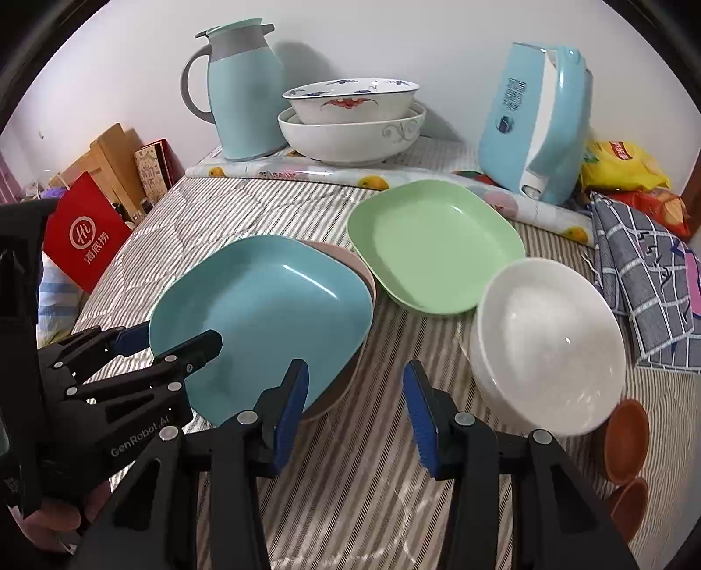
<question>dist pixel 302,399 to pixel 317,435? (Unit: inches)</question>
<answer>Approx. 3.4 in</answer>
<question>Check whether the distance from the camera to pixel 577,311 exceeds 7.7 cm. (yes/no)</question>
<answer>Yes</answer>
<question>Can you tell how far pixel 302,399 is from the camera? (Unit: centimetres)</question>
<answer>Approx. 9.9 cm</answer>
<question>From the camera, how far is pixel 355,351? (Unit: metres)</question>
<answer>Approx. 0.161 m</answer>
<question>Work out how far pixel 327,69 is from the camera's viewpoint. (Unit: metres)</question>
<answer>Approx. 0.332 m</answer>
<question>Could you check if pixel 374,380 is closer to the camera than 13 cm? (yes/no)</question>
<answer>No</answer>
